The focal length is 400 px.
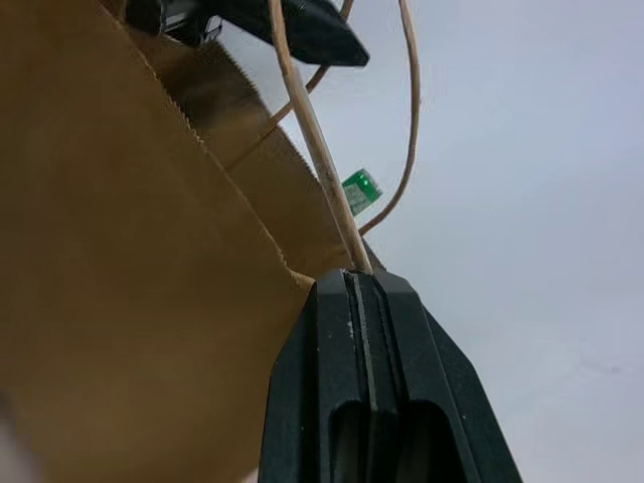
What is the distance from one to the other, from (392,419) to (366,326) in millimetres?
17

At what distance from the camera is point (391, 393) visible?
2.38 inches

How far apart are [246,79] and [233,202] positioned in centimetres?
17.3

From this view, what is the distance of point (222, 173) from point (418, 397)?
66 millimetres

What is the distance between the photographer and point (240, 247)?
0.10 m

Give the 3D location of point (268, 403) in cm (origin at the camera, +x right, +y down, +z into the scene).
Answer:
(-0.8, 2.4, 6.1)

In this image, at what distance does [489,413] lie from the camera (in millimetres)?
61

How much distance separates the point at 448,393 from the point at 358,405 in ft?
0.04

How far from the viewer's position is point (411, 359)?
6.4 centimetres

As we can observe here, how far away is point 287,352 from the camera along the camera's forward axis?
6.7cm

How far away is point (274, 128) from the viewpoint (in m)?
0.21

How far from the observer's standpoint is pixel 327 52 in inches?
7.39

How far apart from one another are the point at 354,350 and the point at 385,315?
1.1cm

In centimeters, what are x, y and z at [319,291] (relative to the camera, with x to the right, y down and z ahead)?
(0.0, 0.9, 7.8)

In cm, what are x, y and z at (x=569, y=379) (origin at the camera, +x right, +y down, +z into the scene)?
(36.2, 19.7, 57.5)

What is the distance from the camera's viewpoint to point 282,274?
9.4cm

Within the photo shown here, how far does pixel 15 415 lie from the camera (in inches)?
5.88

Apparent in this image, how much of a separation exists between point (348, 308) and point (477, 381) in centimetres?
2.5
